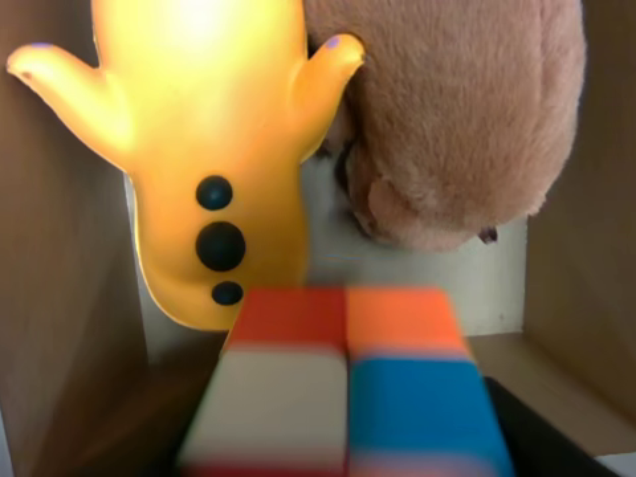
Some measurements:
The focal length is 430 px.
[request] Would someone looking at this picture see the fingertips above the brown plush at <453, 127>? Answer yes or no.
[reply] No.
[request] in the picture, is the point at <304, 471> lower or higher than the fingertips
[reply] Lower.
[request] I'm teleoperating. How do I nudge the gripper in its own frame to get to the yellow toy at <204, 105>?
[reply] Left by 4.1 cm, up by 5.3 cm, forward by 5.6 cm.
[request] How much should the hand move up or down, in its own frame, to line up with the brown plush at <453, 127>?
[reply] Up by 4.9 cm.
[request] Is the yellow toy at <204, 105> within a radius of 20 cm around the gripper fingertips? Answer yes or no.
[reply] Yes.
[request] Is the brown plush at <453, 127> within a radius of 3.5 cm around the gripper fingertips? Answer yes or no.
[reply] No.
